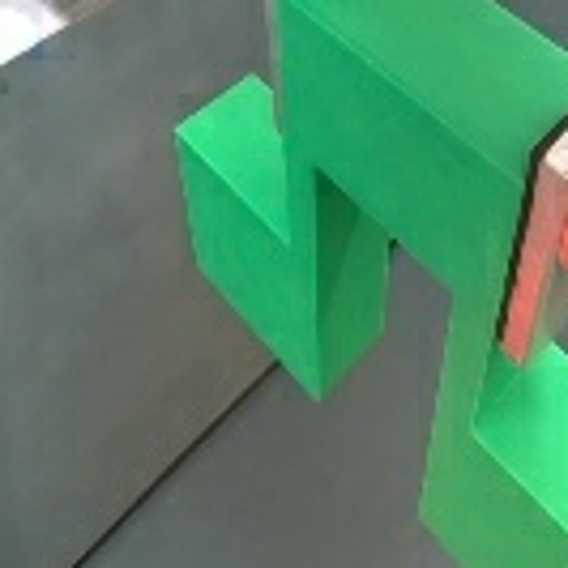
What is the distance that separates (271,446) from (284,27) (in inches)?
12.90

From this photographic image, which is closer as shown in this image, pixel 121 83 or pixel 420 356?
pixel 121 83

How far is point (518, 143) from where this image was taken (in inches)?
4.67

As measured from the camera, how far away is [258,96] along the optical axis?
8.82 inches

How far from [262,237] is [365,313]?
38 millimetres

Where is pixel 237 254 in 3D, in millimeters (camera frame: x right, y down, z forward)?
(-14, -7, 218)

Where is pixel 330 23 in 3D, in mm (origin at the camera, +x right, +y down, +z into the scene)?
(10, -40, 140)

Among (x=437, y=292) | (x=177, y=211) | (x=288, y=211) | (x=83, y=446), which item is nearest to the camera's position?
(x=288, y=211)

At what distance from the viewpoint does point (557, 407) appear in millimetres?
157

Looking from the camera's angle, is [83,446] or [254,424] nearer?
[83,446]

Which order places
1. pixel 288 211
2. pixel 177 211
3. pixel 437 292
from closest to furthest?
1. pixel 288 211
2. pixel 177 211
3. pixel 437 292

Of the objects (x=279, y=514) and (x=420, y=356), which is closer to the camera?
(x=279, y=514)

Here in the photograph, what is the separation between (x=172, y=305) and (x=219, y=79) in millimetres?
121

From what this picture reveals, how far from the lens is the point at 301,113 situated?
159 mm

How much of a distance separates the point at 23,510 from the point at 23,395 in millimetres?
51

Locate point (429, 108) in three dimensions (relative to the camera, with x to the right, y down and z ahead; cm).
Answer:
(2.7, -2.5, 12.5)

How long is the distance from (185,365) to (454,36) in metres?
0.342

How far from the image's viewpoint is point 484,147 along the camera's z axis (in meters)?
0.119

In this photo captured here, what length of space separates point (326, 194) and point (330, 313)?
0.034 metres

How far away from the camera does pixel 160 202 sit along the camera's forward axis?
0.450 m

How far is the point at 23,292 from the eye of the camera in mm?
410

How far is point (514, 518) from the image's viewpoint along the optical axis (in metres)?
0.155

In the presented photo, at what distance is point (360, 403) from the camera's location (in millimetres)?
464
